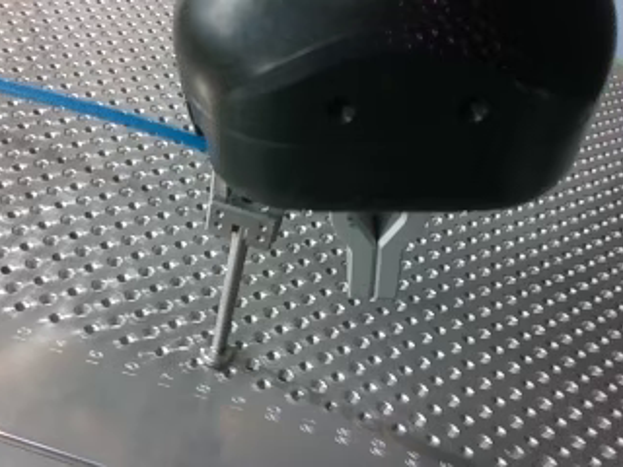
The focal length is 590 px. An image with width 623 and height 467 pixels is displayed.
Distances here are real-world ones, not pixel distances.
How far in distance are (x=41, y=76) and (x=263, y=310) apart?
10.86 inches

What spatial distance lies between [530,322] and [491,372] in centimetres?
6.2

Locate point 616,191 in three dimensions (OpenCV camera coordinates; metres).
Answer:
(0.294, -0.040, 0.568)

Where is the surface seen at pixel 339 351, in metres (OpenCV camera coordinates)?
(0.017, 0.073, 0.364)

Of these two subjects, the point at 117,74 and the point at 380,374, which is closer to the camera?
the point at 380,374

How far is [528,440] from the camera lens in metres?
0.349

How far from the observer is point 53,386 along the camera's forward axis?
305mm

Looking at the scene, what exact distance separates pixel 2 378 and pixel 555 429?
31.3 centimetres

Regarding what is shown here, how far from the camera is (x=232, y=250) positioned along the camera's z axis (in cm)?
27.5

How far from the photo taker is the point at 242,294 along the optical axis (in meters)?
0.374

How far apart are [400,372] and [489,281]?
11.9cm

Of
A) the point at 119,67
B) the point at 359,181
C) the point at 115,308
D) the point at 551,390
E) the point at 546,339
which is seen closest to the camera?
the point at 359,181

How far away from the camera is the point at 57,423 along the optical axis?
11.49 inches

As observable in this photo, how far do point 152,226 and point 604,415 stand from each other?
31.7 cm

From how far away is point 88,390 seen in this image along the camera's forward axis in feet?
1.008

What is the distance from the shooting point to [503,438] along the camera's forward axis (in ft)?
1.128

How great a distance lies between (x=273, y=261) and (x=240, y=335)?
65mm

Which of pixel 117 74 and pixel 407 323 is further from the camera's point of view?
pixel 117 74

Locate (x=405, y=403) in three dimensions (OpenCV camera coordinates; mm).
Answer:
(56, 100, 346)

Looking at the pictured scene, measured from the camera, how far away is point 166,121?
47.9 centimetres

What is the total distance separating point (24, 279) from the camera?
13.62 inches

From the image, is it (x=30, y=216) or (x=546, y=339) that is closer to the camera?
(x=30, y=216)

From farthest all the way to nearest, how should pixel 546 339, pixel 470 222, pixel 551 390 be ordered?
1. pixel 470 222
2. pixel 546 339
3. pixel 551 390
